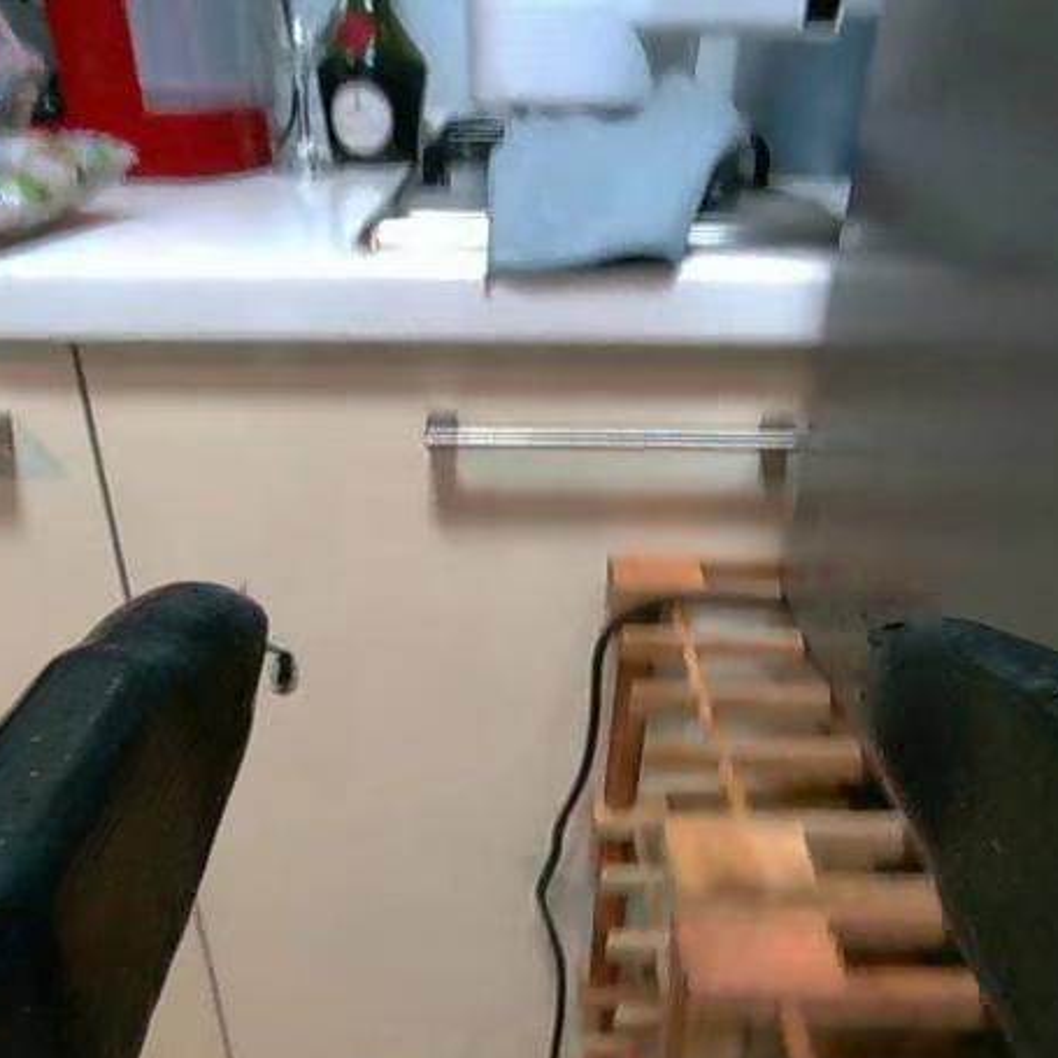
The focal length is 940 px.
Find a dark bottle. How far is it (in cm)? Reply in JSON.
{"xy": [373, 70], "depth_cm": 82.9}
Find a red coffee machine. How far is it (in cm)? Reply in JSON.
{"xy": [161, 59], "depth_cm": 76.4}
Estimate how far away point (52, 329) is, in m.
0.48
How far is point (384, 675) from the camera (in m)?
0.58
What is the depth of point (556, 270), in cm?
44.2
